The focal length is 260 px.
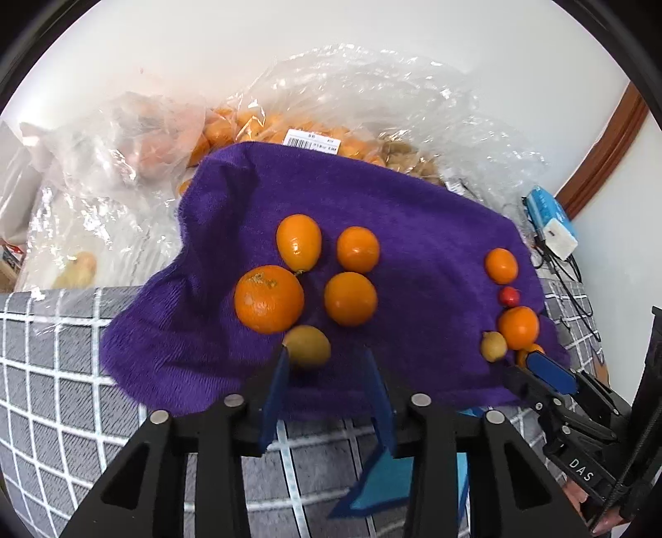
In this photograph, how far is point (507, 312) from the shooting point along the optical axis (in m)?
0.19

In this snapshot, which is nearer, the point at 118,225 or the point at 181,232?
the point at 181,232

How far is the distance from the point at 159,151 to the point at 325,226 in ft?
0.54

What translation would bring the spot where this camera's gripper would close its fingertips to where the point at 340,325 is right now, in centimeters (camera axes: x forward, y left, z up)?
(3.6, -0.9, 0.9)

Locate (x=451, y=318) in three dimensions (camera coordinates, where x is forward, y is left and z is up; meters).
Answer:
(0.194, -0.104, -0.026)

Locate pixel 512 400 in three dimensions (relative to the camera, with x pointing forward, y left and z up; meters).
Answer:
(0.145, -0.145, -0.088)

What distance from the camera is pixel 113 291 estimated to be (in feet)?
0.43

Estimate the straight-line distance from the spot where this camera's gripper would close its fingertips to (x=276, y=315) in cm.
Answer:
3.4

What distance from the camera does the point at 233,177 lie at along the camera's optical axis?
0.562ft

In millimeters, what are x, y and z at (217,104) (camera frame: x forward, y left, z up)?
(234, 136, 226)

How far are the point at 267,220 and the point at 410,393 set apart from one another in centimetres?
16.6

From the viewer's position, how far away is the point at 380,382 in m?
0.09

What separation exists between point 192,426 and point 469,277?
0.25 metres

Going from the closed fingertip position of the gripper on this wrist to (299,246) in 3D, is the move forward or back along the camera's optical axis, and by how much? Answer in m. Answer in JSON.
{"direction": "forward", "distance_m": 0.032}

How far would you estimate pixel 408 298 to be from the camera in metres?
0.19

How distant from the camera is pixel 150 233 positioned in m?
0.17

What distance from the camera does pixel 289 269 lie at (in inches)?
7.00

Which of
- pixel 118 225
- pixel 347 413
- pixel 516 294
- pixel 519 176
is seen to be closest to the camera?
pixel 347 413

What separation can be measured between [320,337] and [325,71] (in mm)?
270

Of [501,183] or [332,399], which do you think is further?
[501,183]

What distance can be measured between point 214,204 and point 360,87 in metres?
0.22

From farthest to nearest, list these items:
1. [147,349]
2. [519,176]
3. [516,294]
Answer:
[519,176] → [516,294] → [147,349]

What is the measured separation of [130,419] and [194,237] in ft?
0.40

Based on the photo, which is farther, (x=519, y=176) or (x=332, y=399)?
(x=519, y=176)

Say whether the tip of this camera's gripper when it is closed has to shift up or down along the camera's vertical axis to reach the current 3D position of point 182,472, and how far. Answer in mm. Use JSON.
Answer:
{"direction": "down", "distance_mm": 22}

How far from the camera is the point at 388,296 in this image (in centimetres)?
18.9

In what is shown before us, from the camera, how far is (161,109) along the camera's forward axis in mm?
170
